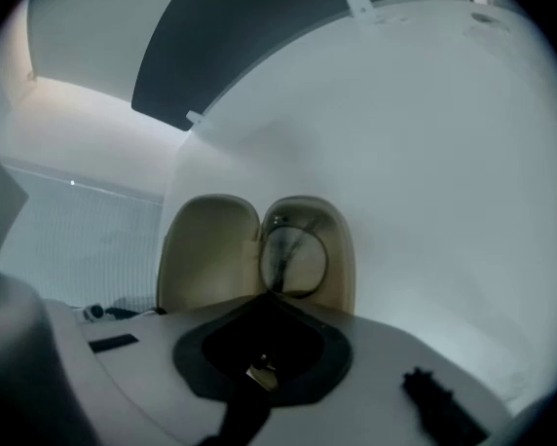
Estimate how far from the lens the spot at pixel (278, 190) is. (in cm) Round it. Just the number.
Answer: 15
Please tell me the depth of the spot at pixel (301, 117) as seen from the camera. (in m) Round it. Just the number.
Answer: 0.15
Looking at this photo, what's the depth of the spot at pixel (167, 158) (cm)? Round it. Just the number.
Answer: 60
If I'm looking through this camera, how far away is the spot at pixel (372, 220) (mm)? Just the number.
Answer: 94
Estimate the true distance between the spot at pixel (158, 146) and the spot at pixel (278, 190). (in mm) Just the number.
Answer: 811
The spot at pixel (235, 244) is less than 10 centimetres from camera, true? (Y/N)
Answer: N
